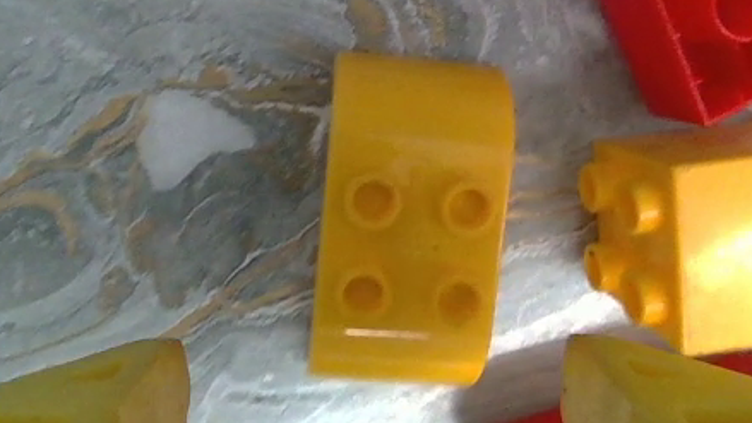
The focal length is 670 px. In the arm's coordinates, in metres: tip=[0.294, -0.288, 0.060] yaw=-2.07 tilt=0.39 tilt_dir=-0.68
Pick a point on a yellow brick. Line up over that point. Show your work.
Yellow brick: pixel (411, 218)
Spot straight below the gripper: (362, 320)
Offset right in the picture ≈ 0.008 m
Offset up in the picture ≈ 0.018 m
Picture right, in the arm's axes = (cos(yaw), sin(yaw)) = (cos(-2.07), sin(-2.07)) = (-0.479, -0.878)
Picture up, in the arm's axes = (-sin(yaw), cos(yaw)) = (0.878, -0.479)
Move = offset right * picture right + offset up * picture up = 0.008 * (-0.479, -0.878) + 0.018 * (0.878, -0.479) = (0.012, -0.016) m
New position = tip + move = (0.294, -0.288) + (0.012, -0.016) = (0.306, -0.304) m
Length of the move = sqrt(0.012^2 + (-0.016)^2) = 0.02000 m
Lined up before moving (within 0.02 m)? 0.02000 >= 0.02, so no
